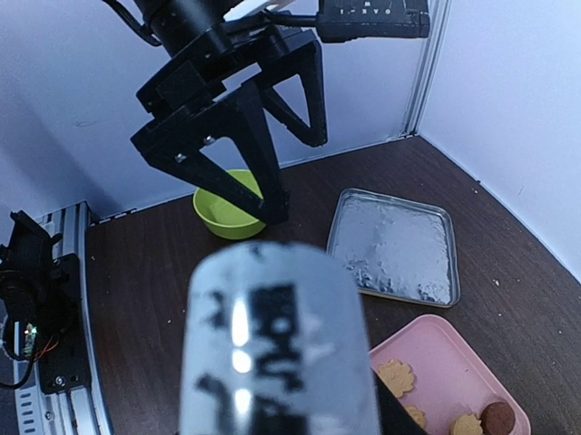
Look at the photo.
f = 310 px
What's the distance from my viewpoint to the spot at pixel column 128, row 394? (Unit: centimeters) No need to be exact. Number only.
26
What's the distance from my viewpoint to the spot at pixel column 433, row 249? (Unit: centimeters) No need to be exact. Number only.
42
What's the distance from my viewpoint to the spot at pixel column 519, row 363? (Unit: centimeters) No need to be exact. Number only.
29
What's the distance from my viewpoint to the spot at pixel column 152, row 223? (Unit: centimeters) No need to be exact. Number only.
43
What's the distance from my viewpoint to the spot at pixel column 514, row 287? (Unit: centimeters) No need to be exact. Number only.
38
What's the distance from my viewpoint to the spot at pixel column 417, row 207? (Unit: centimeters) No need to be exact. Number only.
48
